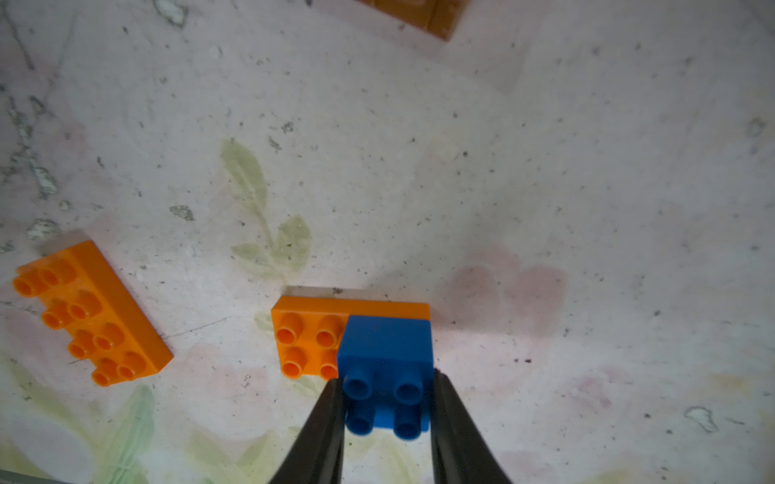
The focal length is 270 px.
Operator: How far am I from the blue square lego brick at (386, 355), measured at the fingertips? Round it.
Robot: 2 cm
